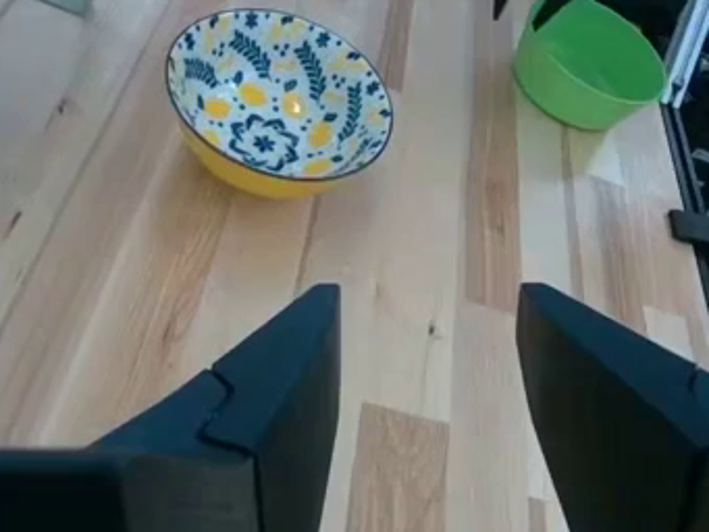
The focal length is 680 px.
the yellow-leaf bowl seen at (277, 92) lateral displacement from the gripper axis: left: 6.8 centimetres
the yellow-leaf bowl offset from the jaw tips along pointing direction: 30.3 centimetres
